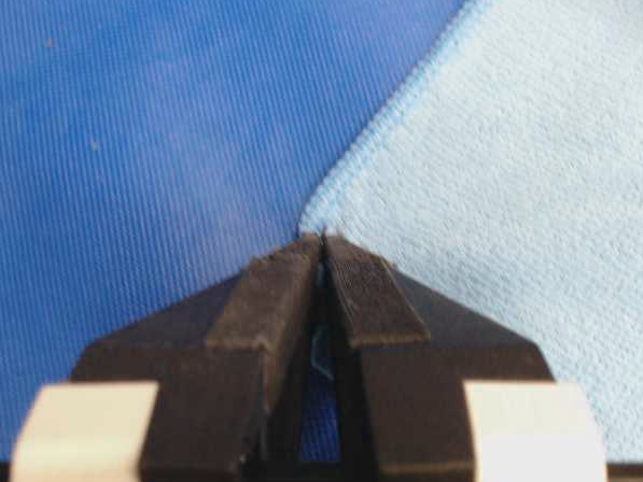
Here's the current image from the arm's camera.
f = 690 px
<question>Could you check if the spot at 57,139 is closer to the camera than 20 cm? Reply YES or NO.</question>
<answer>YES</answer>
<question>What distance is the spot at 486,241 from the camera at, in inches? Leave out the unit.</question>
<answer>6.3</answer>
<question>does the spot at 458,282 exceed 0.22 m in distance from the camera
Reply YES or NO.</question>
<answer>NO</answer>
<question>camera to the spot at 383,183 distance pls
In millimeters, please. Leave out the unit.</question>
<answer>162</answer>
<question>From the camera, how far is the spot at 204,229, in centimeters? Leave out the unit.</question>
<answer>14.5</answer>
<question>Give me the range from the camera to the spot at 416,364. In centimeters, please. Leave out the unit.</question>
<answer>7.7</answer>
